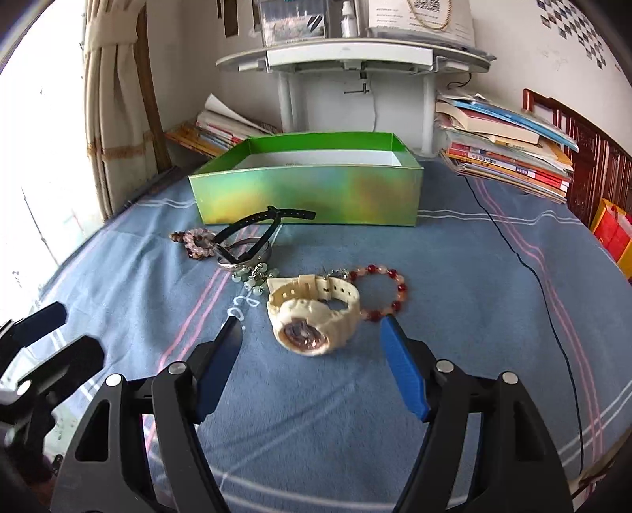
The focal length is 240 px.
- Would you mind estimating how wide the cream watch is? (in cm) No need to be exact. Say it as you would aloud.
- six centimetres
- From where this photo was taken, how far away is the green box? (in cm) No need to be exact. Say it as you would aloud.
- twenty-four centimetres
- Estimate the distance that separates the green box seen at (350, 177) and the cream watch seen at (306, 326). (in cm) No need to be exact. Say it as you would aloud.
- sixteen centimetres
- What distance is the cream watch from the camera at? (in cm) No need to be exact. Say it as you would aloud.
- fourteen centimetres
